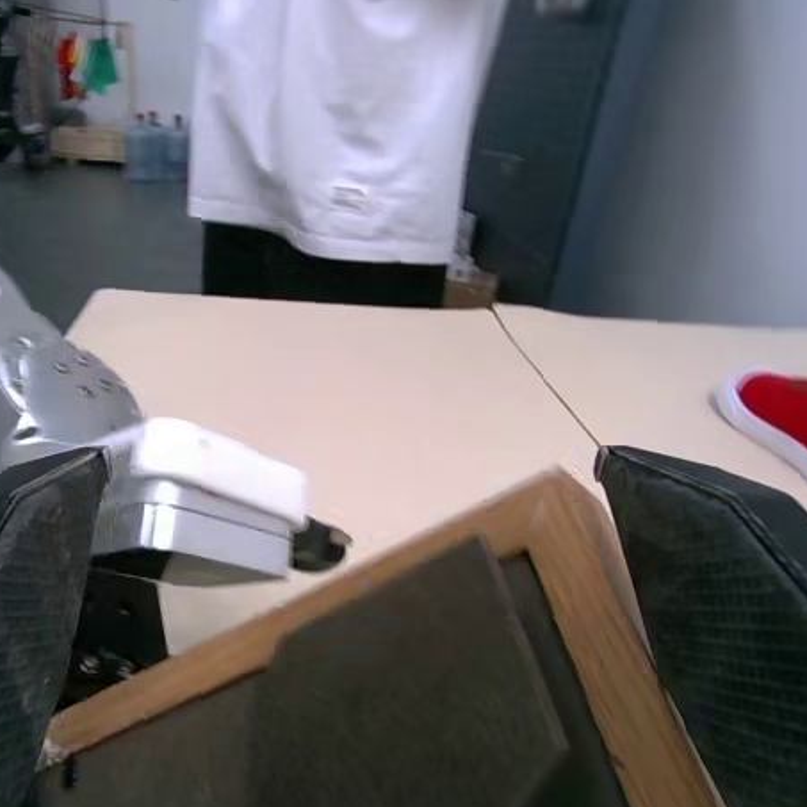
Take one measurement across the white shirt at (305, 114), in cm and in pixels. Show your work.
True span ≈ 32.8 cm
Endpoints: (194, 106), (471, 128)
Span in the image = √((471 - 194)² + (128 - 106)²) = 278 px
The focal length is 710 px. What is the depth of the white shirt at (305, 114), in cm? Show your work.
Depth = focal length × true span / span in the image = 710 × 32.8 / 278 = 83.8 cm
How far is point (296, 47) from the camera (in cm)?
77.6
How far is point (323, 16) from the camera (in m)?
0.765
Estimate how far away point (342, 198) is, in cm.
81.2
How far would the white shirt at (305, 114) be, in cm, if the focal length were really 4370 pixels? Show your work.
Depth = focal length × true span / span in the image = 4370 × 32.8 / 278 = 515.6 cm
